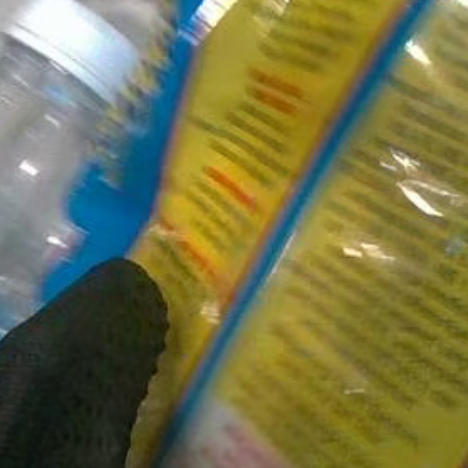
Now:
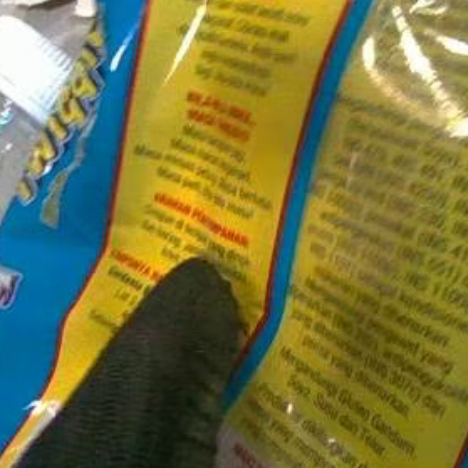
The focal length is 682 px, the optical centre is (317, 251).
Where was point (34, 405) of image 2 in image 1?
hidden
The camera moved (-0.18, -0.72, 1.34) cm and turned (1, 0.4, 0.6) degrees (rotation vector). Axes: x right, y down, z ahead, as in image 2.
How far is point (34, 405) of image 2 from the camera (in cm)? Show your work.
Same point in image 1: hidden, so can't triangulate
Depth ≈ 11.6 cm
